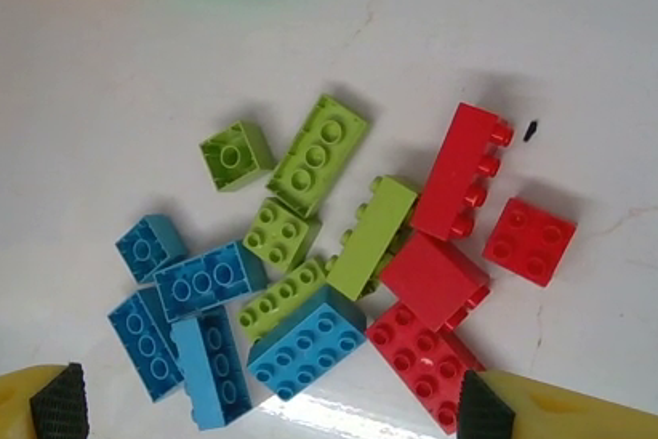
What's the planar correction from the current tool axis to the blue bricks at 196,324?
4.3 cm left, then 16.9 cm down
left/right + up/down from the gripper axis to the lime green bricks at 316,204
2.5 cm right, then 10.0 cm down
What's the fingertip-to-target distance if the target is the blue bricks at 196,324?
~27.7 cm
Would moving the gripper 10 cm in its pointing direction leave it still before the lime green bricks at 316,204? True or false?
true
